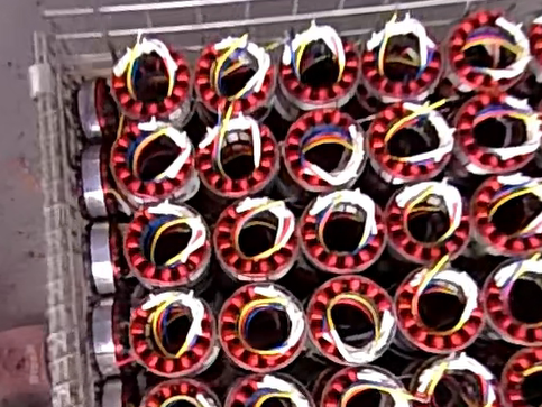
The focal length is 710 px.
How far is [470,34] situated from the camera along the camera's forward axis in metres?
0.79

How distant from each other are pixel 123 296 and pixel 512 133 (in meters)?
0.46

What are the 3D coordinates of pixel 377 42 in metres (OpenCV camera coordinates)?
(0.113, -0.172, 0.769)

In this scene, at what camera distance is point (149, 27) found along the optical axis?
72.2 cm

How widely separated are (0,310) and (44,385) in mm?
149

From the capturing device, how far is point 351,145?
2.411ft

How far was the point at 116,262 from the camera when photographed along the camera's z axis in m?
0.79

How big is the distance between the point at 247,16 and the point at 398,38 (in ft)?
0.59

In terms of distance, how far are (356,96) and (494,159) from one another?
159mm

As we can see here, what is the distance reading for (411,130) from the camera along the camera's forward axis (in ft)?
2.66

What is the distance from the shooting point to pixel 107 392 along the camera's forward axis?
0.77 meters

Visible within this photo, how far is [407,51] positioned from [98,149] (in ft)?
1.18

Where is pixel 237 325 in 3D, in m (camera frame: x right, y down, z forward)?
(-0.034, 0.124, 0.722)

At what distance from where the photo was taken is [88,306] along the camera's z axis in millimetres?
782

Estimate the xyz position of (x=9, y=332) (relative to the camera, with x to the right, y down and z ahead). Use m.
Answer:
(-0.405, 0.200, 1.081)

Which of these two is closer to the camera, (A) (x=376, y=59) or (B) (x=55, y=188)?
(B) (x=55, y=188)

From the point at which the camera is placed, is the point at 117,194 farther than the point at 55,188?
Yes

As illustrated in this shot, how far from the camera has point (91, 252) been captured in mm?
776

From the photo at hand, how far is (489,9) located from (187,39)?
325mm

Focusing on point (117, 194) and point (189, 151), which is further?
point (117, 194)

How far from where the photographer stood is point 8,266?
3.763ft
